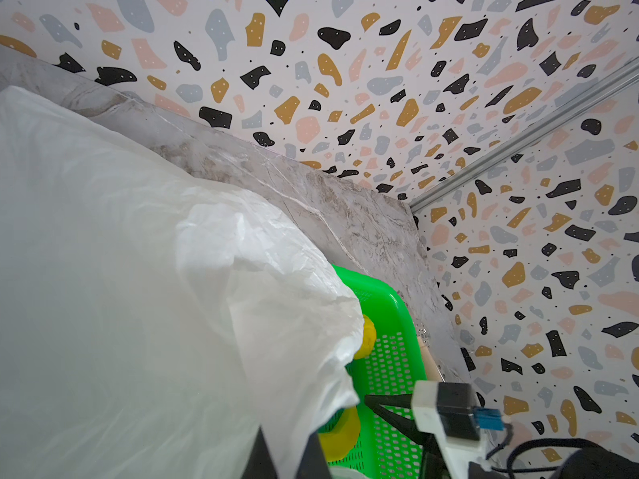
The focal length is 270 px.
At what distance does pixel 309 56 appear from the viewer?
1.400 feet

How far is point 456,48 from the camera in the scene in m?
0.486

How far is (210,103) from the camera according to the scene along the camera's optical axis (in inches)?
17.36

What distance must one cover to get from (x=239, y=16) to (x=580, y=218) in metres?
0.786

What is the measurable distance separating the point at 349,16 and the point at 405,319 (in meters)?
0.418

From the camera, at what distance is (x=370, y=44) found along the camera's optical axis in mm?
438

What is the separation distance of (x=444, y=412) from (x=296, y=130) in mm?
484

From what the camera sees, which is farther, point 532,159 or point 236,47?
point 532,159

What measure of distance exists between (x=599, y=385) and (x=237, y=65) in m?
0.908

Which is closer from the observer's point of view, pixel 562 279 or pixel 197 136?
pixel 197 136

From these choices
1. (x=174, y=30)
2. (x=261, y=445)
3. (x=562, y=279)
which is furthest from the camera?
(x=562, y=279)

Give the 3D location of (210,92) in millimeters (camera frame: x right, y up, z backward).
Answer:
(-179, 222, -427)

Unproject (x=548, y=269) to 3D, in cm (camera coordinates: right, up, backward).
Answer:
(53.3, -6.8, -69.0)

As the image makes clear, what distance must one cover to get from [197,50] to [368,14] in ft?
0.809

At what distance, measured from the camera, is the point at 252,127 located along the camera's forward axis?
50.5cm

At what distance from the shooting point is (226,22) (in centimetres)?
35.5

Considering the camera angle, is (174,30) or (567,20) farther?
(567,20)

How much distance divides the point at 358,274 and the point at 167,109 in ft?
1.307

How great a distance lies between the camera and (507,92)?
605 millimetres

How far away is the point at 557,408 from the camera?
2.121 ft

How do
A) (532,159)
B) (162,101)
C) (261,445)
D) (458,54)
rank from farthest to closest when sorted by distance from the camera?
(532,159), (458,54), (162,101), (261,445)

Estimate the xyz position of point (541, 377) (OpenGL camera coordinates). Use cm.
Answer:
(51.3, -30.1, -67.1)

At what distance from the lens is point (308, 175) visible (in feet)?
1.928
